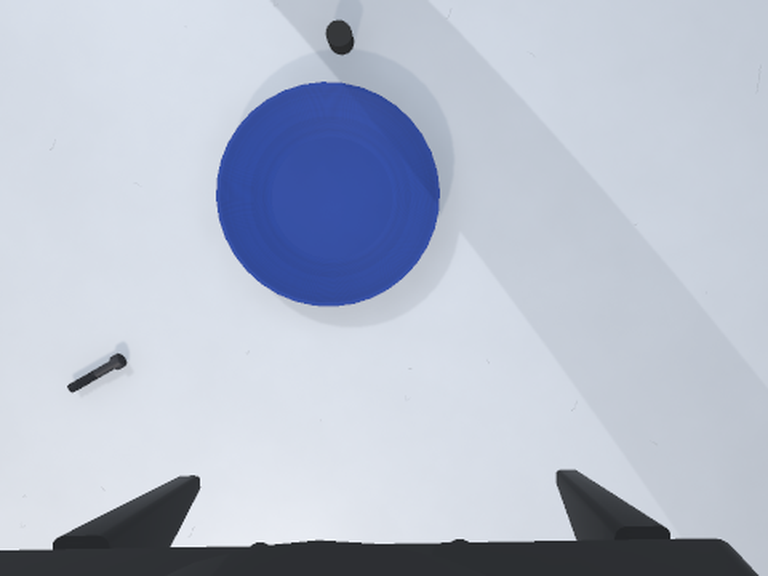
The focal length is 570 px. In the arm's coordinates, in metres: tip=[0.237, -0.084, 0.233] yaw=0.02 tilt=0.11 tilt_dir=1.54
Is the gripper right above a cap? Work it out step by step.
Cap: at (340, 37)
Going straight down, the gripper lands at: (401, 330)
Error right in the image ≈ -0.043 m
Error up in the image ≈ 0.230 m
Image right, in the arm's axes = (cos(yaw), sin(yaw)) = (cos(0.02), sin(0.02)) = (1.000, 0.020)
Image up, in the arm's axes = (-sin(yaw), cos(yaw)) = (-0.020, 1.000)
Move = error right × image right + error up × image up = -0.043 × (1.000, 0.020) + 0.230 × (-0.020, 1.000) = (-0.048, 0.229) m
New position = tip + move = (0.237, -0.084) + (-0.048, 0.229) = (0.189, 0.145) m
Length of the move = √((-0.048)² + 0.229²) = 0.234 m
Lined up (within 0.02 m)? 0.234 ≥ 0.02, so no
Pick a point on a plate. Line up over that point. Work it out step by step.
Plate: at (327, 194)
Going straight down, the gripper lands at: (401, 330)
Error right in the image ≈ -0.058 m
Error up in the image ≈ 0.111 m
Image right, in the arm's axes = (cos(yaw), sin(yaw)) = (cos(0.02), sin(0.02)) = (1.000, 0.020)
Image up, in the arm's axes = (-sin(yaw), cos(yaw)) = (-0.020, 1.000)
Move = error right × image right + error up × image up = -0.058 × (1.000, 0.020) + 0.111 × (-0.020, 1.000) = (-0.060, 0.110) m
New position = tip + move = (0.237, -0.084) + (-0.060, 0.110) = (0.177, 0.026) m
Length of the move = √((-0.060)² + 0.110²) = 0.125 m
Already lined up (within 0.02 m)? 0.125 ≥ 0.02, so no
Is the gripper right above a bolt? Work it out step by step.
Bolt: at (100, 372)
Going straight down, the gripper lands at: (401, 330)
Error right in the image ≈ -0.242 m
Error up in the image ≈ -0.028 m
Image right, in the arm's axes = (cos(yaw), sin(yaw)) = (cos(0.02), sin(0.02)) = (1.000, 0.020)
Image up, in the arm's axes = (-sin(yaw), cos(yaw)) = (-0.020, 1.000)
Move = error right × image right + error up × image up = -0.242 × (1.000, 0.020) + (-0.028) × (-0.020, 1.000) = (-0.241, -0.033) m
New position = tip + move = (0.237, -0.084) + (-0.241, -0.033) = (-0.004, -0.117) m
Length of the move = √((-0.241)² + (-0.033)²) = 0.243 m
Lined up (within 0.02 m)? 0.243 ≥ 0.02, so no
